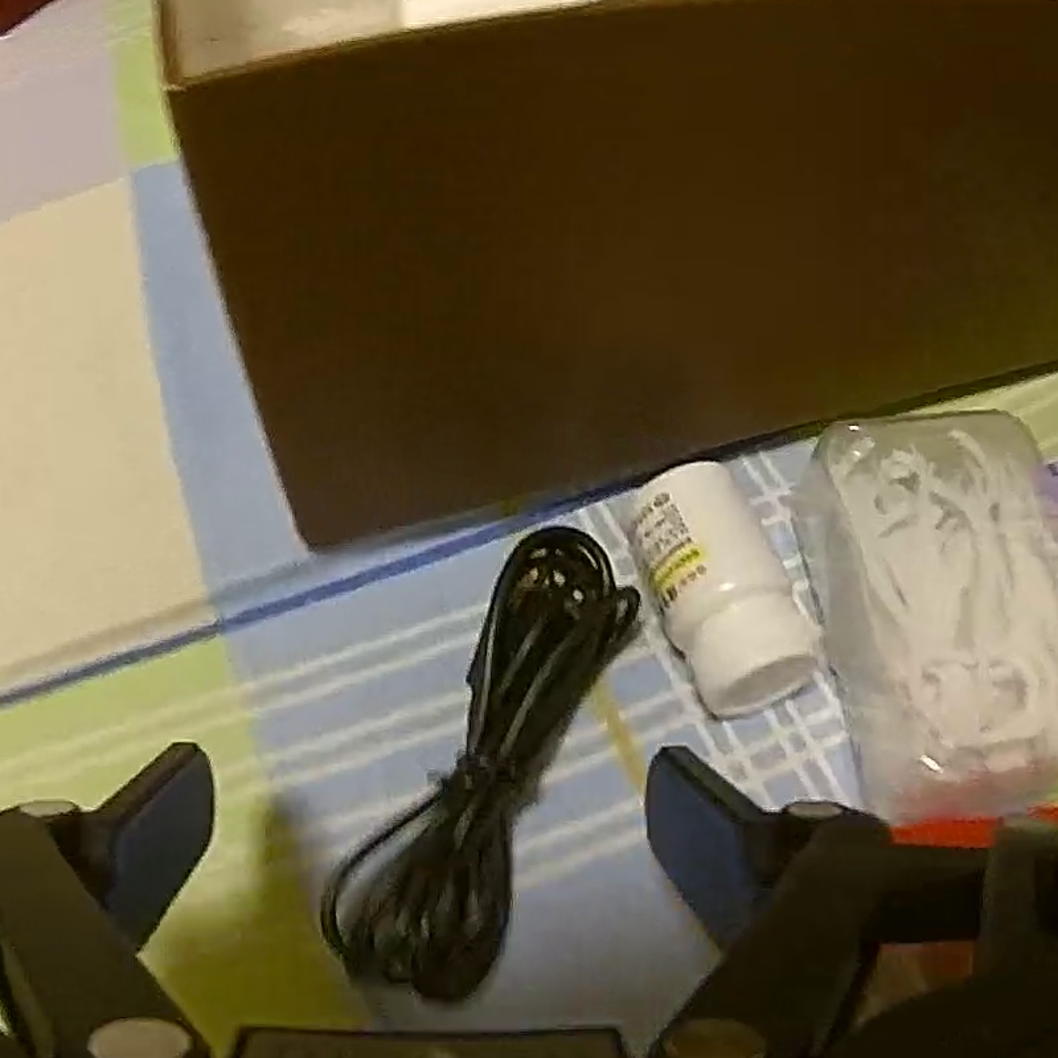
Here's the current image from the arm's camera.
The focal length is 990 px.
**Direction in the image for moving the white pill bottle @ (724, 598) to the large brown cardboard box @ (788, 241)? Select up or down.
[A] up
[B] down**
[A]

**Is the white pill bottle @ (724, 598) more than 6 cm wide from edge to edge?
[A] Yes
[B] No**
[B]

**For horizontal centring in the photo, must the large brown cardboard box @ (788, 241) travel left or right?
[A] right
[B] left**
[B]

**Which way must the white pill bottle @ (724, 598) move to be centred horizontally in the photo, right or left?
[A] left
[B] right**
[A]

